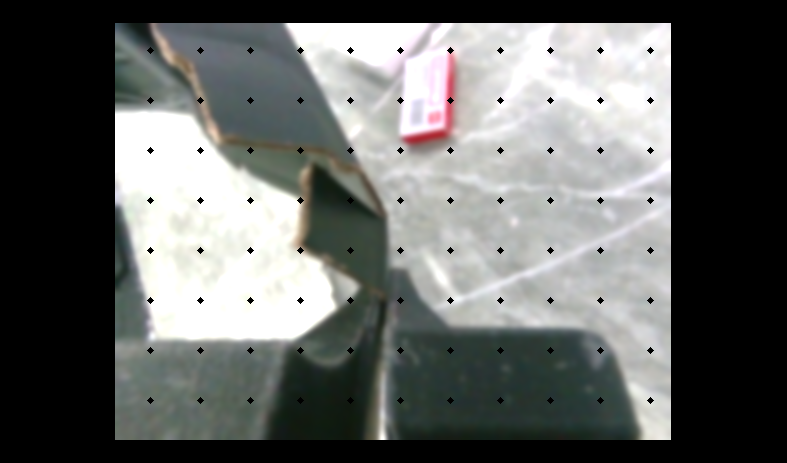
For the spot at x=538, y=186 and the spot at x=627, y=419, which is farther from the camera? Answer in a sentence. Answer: Of the pair the spot at x=538, y=186 and the spot at x=627, y=419, the one farther out is the spot at x=538, y=186.
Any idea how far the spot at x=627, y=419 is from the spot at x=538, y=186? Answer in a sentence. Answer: The distance of the spot at x=627, y=419 from the spot at x=538, y=186 is about 226 mm.
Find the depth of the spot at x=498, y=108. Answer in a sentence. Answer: From the look of it, the spot at x=498, y=108 is 267 mm from the camera.
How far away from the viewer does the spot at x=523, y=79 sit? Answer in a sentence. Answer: From the viewpoint of this photo, the spot at x=523, y=79 is 262 mm away.
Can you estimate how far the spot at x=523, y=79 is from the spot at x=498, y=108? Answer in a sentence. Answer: The spot at x=498, y=108 and the spot at x=523, y=79 sit about 26 mm from each other.
